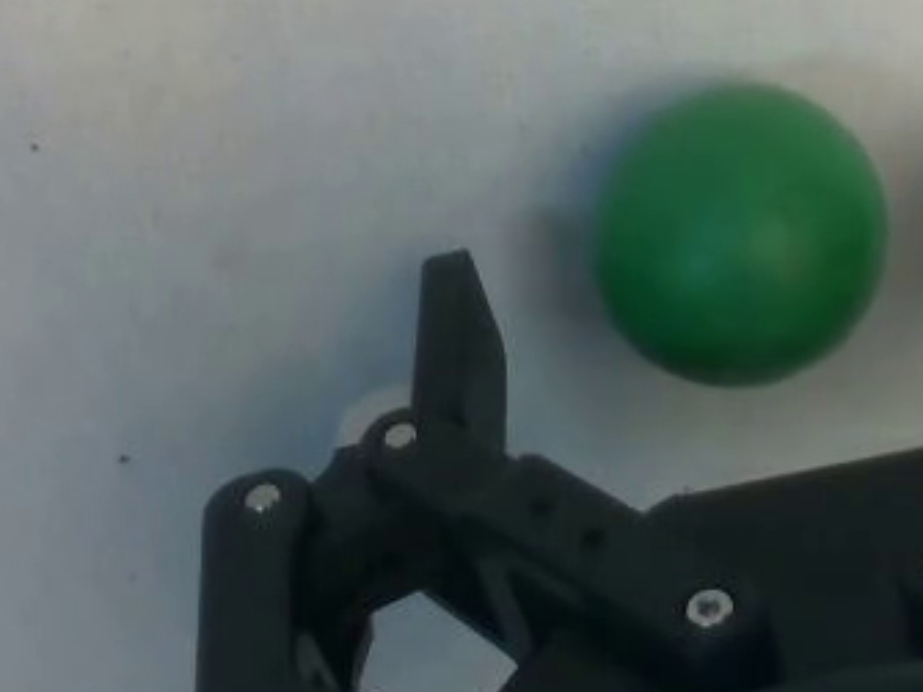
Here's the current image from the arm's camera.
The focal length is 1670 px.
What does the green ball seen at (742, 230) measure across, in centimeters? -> around 4.1 cm
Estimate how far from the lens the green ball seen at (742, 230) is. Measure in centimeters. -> around 21.9 cm
